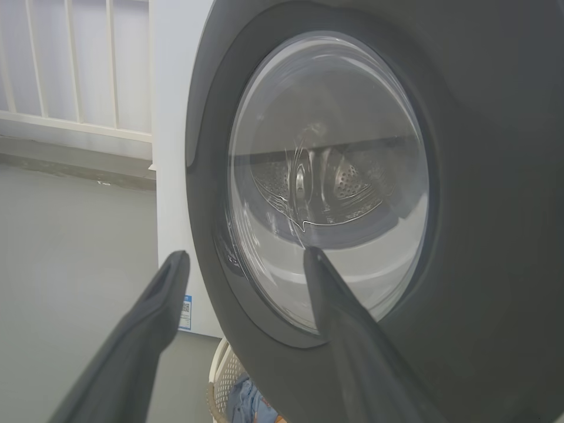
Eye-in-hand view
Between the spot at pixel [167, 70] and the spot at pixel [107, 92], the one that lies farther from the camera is the spot at pixel [107, 92].
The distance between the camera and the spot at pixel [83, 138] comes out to 135cm.
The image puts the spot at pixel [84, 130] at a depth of 124cm.
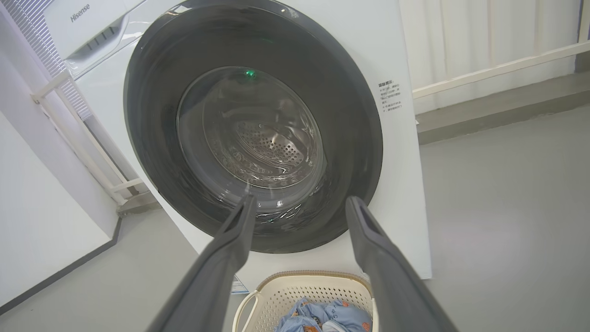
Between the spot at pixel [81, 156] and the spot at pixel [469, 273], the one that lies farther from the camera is the spot at pixel [81, 156].
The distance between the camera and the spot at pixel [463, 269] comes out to 54cm.
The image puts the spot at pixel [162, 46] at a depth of 33cm.
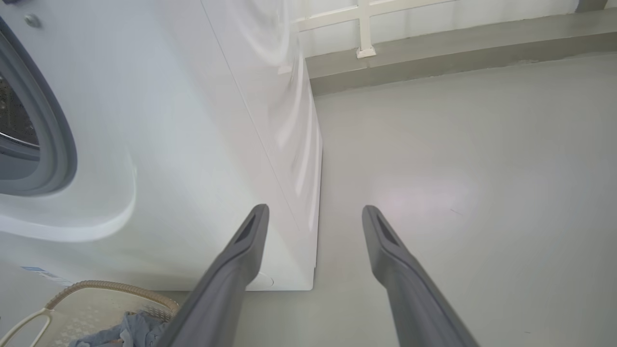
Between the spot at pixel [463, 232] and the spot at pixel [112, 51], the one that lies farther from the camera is the spot at pixel [463, 232].
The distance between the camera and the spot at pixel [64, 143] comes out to 21cm.
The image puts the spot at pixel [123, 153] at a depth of 20cm.
